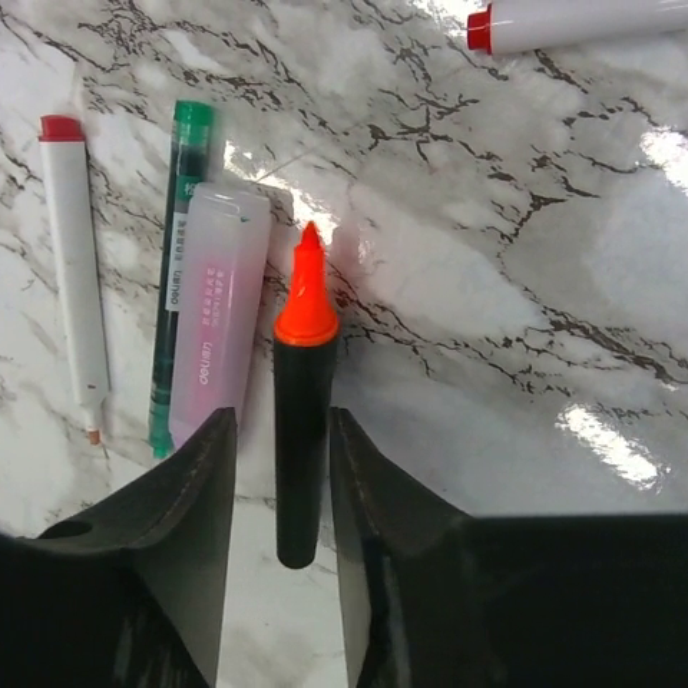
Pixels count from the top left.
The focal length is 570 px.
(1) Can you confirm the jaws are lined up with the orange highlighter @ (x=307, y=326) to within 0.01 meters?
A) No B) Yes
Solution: A
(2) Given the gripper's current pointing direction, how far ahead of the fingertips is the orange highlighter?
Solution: 0.008 meters
